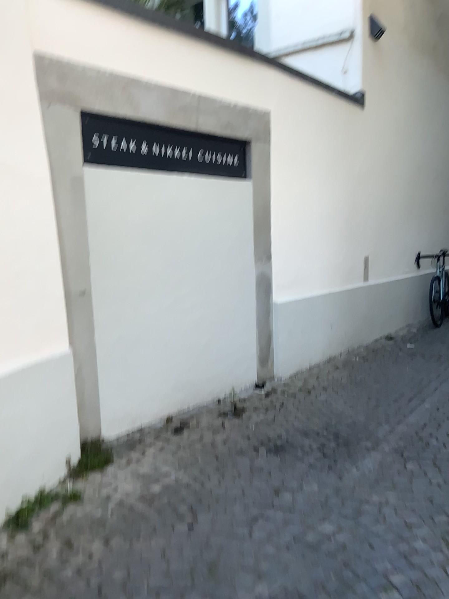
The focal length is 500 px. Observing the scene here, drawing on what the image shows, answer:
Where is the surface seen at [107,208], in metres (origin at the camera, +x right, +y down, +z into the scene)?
(-0.67, -0.49, 2.87)

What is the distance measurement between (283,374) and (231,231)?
1314mm

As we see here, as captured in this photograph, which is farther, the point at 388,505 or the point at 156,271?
the point at 156,271

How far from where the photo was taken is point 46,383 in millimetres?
2395

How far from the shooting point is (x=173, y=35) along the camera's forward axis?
10.3 feet

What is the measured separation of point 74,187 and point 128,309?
0.78m

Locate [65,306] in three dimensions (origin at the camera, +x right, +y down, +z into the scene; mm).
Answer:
(-820, 71, 2590)

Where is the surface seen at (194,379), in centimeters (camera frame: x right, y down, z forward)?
(-20, 60, 348)

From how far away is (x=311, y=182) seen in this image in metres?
4.45

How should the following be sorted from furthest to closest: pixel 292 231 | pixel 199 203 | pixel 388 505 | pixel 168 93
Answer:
pixel 292 231 → pixel 199 203 → pixel 168 93 → pixel 388 505

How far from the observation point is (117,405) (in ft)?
9.82

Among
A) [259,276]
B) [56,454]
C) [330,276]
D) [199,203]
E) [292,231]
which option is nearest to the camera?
[56,454]

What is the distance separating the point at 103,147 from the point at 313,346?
2633 mm

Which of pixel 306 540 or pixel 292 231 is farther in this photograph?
pixel 292 231

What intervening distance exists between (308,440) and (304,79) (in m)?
3.04

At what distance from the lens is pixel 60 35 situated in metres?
2.56

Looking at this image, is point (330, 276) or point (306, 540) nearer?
point (306, 540)

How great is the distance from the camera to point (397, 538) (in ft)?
6.42

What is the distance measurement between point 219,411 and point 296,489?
968 mm

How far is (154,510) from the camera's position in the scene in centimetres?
217

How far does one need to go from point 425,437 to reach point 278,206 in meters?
2.04

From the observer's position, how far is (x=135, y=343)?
308cm

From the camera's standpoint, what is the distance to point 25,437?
2244 mm
